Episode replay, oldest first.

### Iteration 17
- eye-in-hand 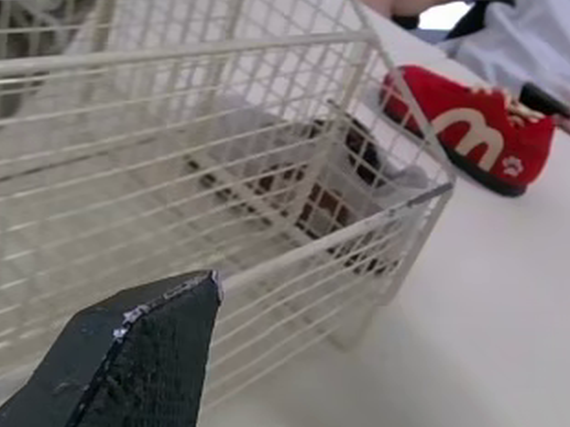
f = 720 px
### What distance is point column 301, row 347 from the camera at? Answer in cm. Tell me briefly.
Somewhere near 36.1 cm.


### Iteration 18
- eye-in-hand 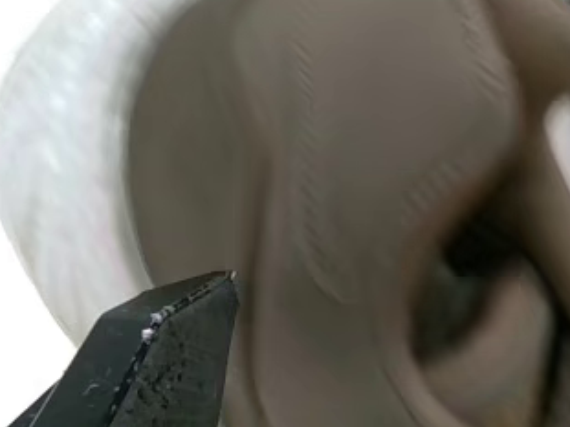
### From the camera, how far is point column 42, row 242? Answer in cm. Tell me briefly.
It's roughly 14.9 cm from the lens.

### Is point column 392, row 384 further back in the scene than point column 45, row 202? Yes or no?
no

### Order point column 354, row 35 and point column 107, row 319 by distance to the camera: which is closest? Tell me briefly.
Pretty sure it's point column 107, row 319.

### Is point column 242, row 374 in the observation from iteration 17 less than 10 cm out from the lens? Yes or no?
no

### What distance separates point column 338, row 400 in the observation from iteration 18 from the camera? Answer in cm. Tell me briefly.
Roughly 11.0 cm from the viewpoint.

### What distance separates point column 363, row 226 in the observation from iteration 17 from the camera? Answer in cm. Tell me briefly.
It's 29.1 cm away.

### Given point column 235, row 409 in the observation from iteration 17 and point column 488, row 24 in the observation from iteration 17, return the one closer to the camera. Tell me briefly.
Point column 235, row 409 in the observation from iteration 17 is in front.

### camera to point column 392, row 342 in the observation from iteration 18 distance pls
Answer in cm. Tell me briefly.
Somewhere near 10.5 cm.

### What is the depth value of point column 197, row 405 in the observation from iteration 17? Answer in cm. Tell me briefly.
9.3 cm or so.

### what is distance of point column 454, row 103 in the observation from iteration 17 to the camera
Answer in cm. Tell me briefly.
I'd say 58.6 cm.

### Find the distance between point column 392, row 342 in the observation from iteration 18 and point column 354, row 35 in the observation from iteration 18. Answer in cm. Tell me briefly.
I get 4.4 cm.

